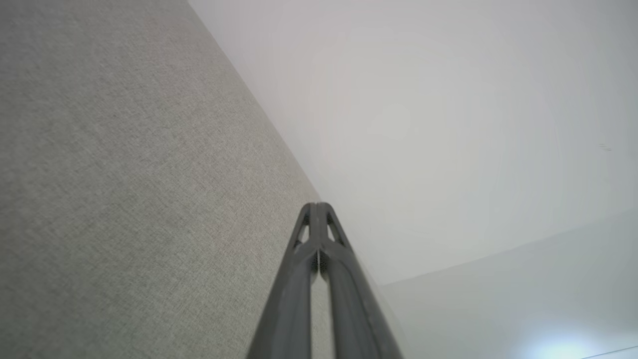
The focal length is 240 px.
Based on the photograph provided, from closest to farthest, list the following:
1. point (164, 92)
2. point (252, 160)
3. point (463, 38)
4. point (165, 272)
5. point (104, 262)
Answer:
1. point (104, 262)
2. point (165, 272)
3. point (164, 92)
4. point (252, 160)
5. point (463, 38)

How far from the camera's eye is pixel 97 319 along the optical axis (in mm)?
123

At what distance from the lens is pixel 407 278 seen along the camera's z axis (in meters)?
0.825

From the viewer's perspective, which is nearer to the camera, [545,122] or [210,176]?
[210,176]

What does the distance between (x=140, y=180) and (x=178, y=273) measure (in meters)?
0.071

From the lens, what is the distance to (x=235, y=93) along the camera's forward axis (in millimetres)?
343

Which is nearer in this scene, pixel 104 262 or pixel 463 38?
pixel 104 262

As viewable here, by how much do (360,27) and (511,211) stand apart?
60.5 centimetres

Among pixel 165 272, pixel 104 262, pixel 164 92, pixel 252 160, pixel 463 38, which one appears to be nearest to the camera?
pixel 104 262

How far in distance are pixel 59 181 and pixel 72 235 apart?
31mm

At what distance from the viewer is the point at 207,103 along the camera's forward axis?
0.888 ft

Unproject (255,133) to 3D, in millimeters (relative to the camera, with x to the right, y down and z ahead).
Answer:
(-89, -79, 336)

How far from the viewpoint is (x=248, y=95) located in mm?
380

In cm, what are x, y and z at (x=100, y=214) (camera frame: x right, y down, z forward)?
(-13.1, 1.4, 14.1)

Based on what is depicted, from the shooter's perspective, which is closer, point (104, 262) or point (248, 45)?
point (104, 262)

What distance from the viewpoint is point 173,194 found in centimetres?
18.6

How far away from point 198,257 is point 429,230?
67.3cm

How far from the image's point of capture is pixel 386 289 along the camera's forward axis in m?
0.848

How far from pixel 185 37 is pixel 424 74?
1.480 feet

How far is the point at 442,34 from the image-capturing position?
46.9cm

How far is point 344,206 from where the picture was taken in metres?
0.707

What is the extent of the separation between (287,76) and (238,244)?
44.4cm

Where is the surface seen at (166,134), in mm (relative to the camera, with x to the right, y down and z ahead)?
(-130, -48, 203)
